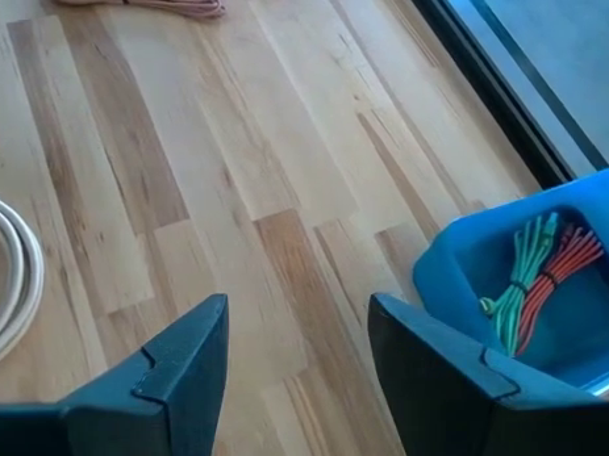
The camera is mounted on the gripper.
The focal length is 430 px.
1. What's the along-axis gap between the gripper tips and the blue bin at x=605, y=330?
About 20.3 centimetres.
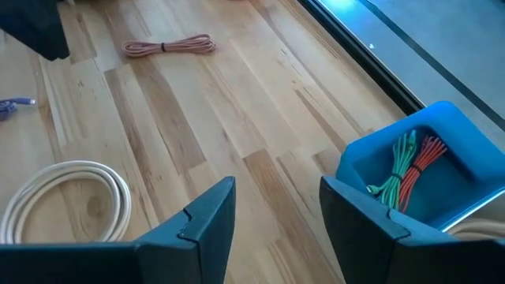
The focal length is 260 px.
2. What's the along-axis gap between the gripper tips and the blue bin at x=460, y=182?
About 22.3 centimetres.
